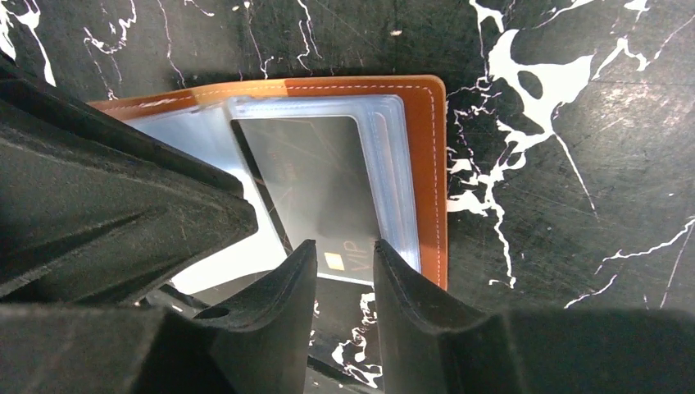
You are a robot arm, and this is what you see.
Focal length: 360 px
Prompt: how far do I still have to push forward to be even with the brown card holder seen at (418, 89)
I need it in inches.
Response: about 0.6 in

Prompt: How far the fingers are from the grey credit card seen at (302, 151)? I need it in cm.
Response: about 4.3 cm

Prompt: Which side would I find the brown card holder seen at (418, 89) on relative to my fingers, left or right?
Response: right

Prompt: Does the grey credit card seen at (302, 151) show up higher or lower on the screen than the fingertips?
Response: higher

